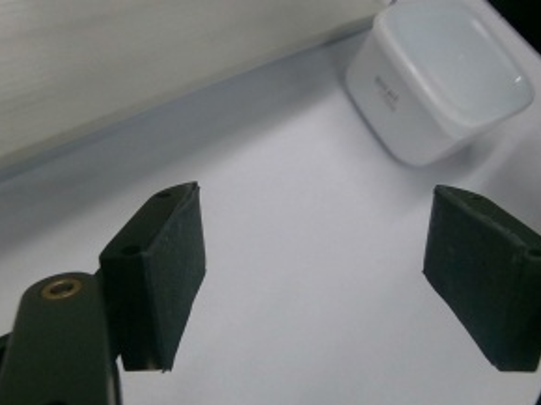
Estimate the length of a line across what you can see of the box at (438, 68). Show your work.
Actual size ≈ 13.0 cm
Edges: (364, 118), (492, 33)
Apparent size = √((492 − 364)² + (118 − 33)²) = 154 px
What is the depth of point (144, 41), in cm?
26.2
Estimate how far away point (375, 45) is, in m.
0.286
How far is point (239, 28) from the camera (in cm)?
30.0
